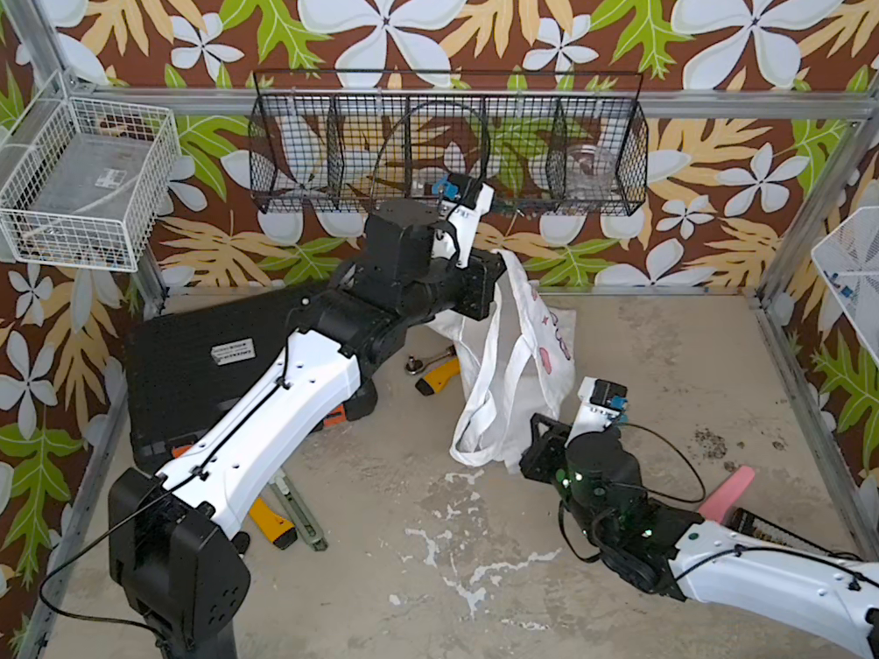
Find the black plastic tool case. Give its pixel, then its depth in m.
(208, 361), 1.038 m
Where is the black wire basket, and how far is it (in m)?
(530, 143), 0.993 m
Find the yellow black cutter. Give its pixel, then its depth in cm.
(282, 534), 91.0 cm
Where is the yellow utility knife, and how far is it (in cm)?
(437, 380), 107.3 cm
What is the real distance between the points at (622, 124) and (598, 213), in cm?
20.2
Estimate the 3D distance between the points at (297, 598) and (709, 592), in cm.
53.8
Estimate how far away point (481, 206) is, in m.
0.675
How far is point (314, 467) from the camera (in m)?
0.998
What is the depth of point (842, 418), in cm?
106.3
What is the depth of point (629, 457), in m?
0.634
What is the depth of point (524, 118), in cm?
95.4
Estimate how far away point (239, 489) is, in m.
0.477
